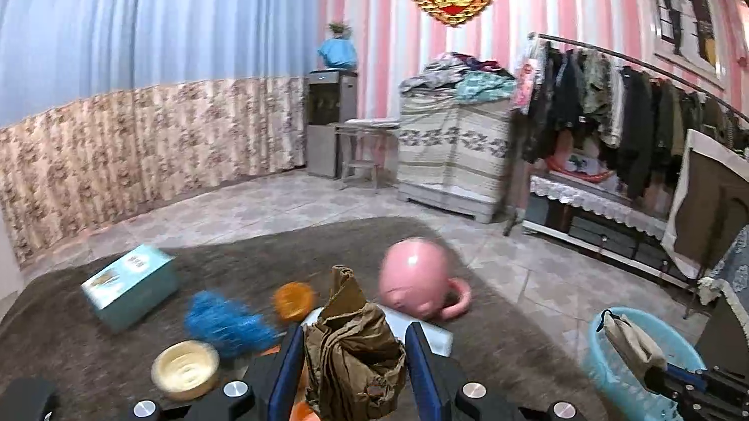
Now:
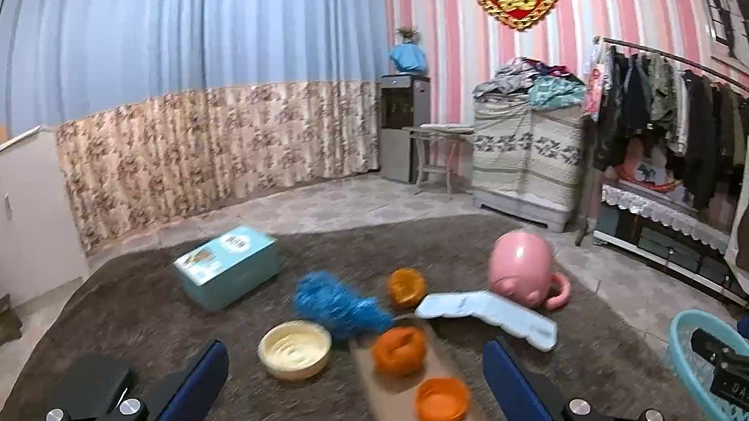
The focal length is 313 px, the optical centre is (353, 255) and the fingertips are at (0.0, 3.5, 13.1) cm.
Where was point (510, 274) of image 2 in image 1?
[400, 285]
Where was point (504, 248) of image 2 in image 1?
[395, 259]
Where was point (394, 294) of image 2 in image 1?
[281, 310]
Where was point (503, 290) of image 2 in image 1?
[392, 302]
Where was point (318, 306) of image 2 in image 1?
[205, 326]
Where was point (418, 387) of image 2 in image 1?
[297, 406]
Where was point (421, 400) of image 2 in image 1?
[300, 419]
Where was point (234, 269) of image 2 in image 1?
[134, 290]
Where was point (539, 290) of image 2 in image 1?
[432, 301]
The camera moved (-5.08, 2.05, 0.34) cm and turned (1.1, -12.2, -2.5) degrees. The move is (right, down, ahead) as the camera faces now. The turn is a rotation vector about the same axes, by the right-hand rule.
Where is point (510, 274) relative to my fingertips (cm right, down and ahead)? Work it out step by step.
Same point in image 1: (400, 285)
Lens distortion: too large to triangulate
Depth by eye ~ 28.9 cm
Right of the camera ~ 16.0 cm
Down from the camera ~ 1.9 cm
From the fingertips = (right, down, depth) - fingertips = (16.0, 1.9, 28.9) - (0.0, 3.5, 13.1) = (16.0, -1.6, 15.8) cm
If I closed now, would that point be between the fingertips? no
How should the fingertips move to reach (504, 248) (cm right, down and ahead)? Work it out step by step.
Same point in image 1: (395, 259)
Lens distortion: too large to triangulate
Depth by eye ~ 31.0 cm
Right of the camera ~ 16.3 cm
Down from the camera ~ -0.7 cm
From the fingertips = (right, down, depth) - fingertips = (16.3, -0.7, 31.0) - (0.0, 3.5, 13.1) = (16.3, -4.2, 17.9) cm
If I closed now, would that point be between the fingertips? no
